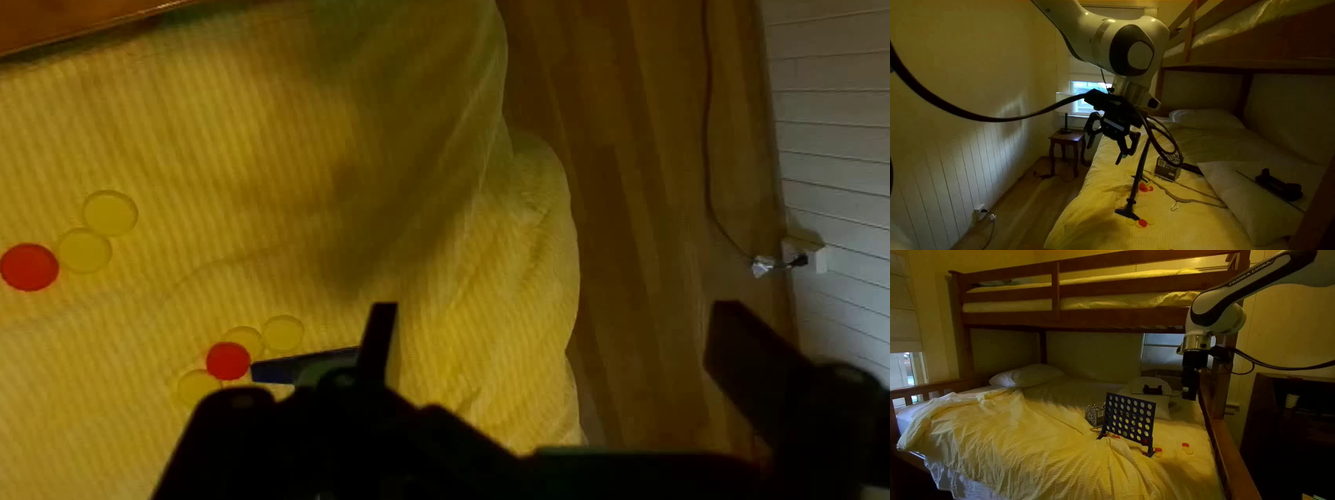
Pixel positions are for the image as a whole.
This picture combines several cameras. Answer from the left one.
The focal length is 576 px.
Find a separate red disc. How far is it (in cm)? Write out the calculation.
Position in the image: (28, 266)
Edge pixels: (28, 243), (28, 292)
Span in pixels = 292 − 243 = 49 px
Physical span ≈ 3.4 cm
Depth = focal length × physical span / span in pixels = 576 × 3.4 / 49 = 40.0 cm
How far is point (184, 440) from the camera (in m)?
0.096
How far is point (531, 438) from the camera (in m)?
0.538
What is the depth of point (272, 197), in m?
0.416
